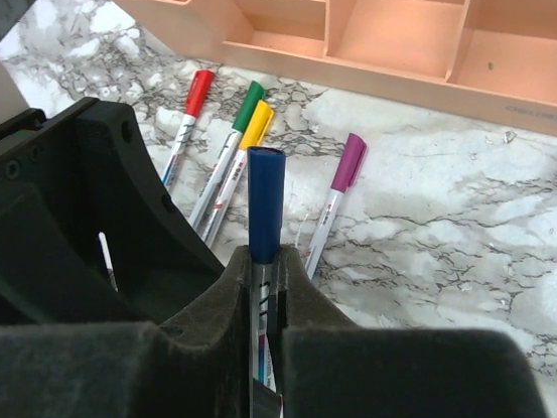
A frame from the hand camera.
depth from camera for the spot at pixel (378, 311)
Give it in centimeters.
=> 26.3
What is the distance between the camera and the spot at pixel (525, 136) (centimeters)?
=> 24.6
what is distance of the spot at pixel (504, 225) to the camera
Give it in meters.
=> 0.243
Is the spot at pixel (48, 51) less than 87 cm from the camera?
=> Yes.
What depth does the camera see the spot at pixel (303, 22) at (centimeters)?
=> 28.0
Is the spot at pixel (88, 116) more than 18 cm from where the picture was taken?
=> No.
